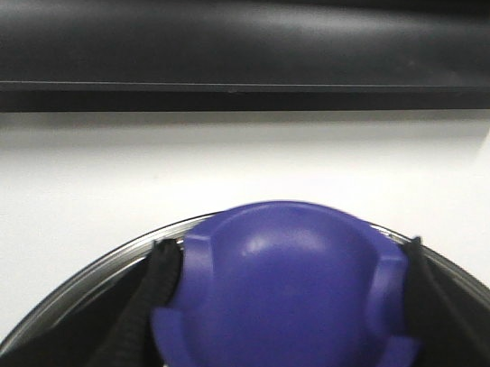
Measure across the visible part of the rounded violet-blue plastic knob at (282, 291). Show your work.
Physical size ≈ 5.3 cm
Endpoints: (175, 291), (402, 291)
Size in pixels = 402 − 175 = 227 px
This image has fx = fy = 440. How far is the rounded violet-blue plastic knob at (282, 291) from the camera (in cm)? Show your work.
Depth = focal length × physical size / size in pixels = 440 × 5.3 / 227 = 10.3 cm
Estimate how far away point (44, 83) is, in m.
0.308
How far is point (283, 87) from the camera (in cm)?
35.1
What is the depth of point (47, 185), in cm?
38.8
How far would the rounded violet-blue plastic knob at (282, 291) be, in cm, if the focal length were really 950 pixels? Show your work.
Depth = focal length × physical size / size in pixels = 950 × 5.3 / 227 = 22.2 cm
